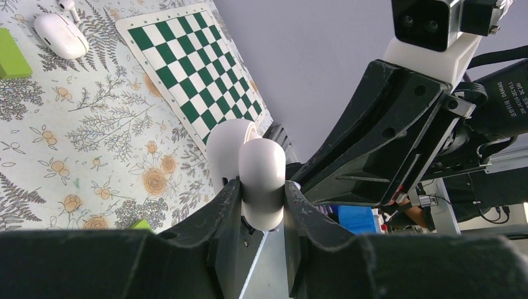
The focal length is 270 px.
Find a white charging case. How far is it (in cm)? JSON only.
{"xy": [63, 37], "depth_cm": 31.9}
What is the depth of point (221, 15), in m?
0.758
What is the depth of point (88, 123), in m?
0.340
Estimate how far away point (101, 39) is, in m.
0.390
